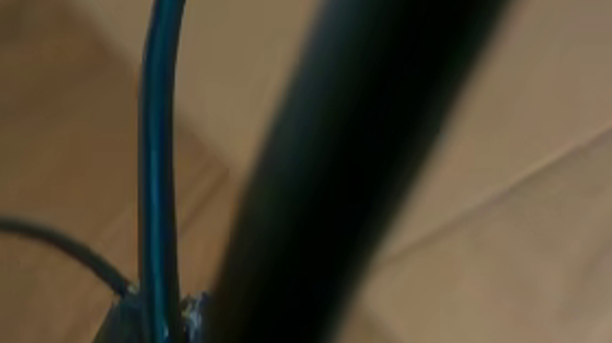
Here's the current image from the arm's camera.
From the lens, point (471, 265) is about 50 cm away.
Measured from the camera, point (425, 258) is 52 cm away.
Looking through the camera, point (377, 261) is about 54 cm away.
